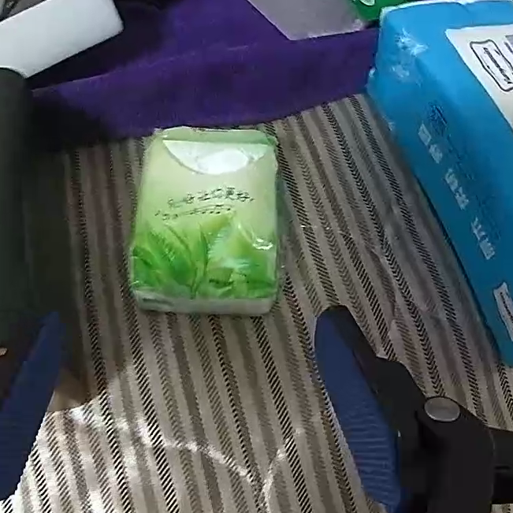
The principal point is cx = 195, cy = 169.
What is the 3D position of the green tissue packet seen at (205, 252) relative to the camera, given as x, y, z in centimeters with axes x right, y down, z forward? [0.5, 2.3, 17.7]
